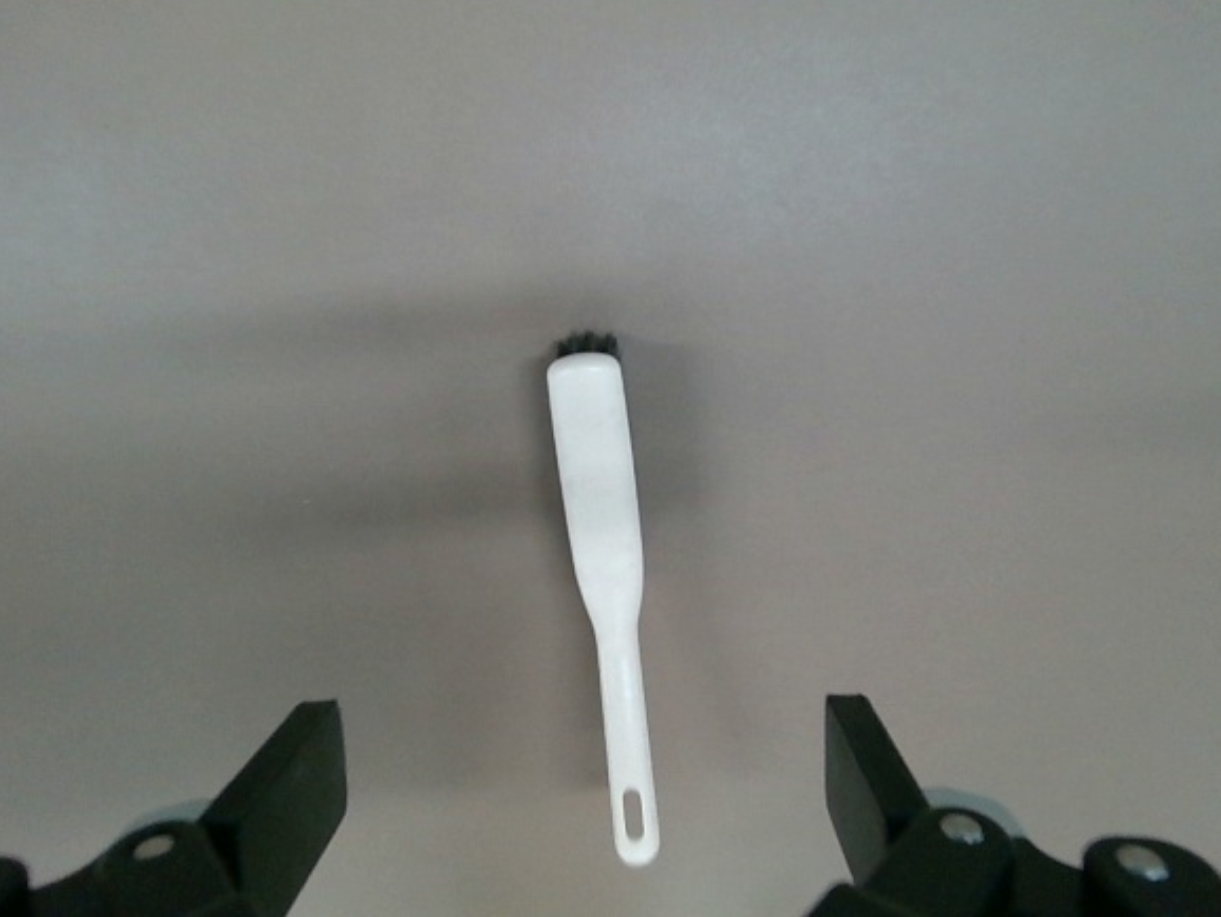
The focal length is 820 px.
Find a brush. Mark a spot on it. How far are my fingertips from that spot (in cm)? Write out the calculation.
Where the fingertips would meet: pixel (585, 710), depth ≈ 16.4 cm
Brush: pixel (588, 410), depth ≈ 42.3 cm
Ahead = object depth − fingertip depth = 42.3 − 16.4 = 25.9 cm
Right of the fingertips ≈ -1.5 cm
Down from the fingertips ≈ -6.1 cm
Distance = √(ahead² + right² + down²) = √(25.9² + (-1.5)² + (-6.1)²) = 26.7 cm
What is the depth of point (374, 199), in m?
0.44
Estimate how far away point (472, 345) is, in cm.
46.2
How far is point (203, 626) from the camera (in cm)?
50.2
